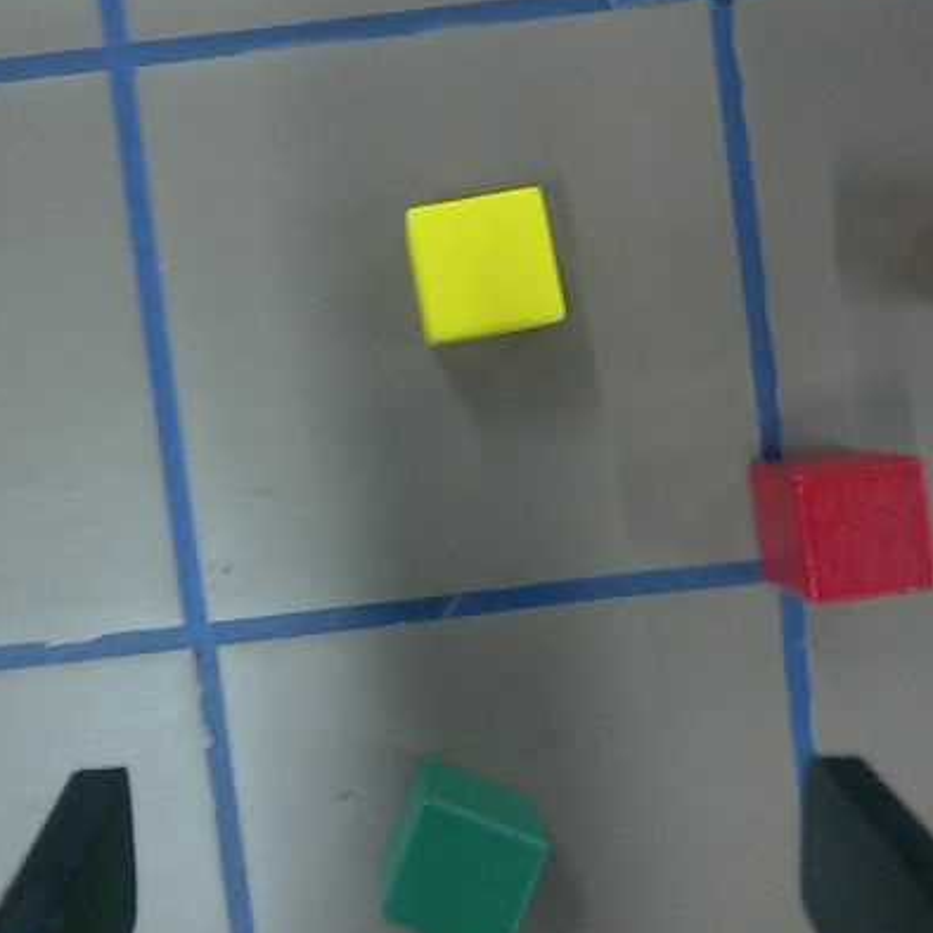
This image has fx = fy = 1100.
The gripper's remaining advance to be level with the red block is 24.0 centimeters.
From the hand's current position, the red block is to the right.
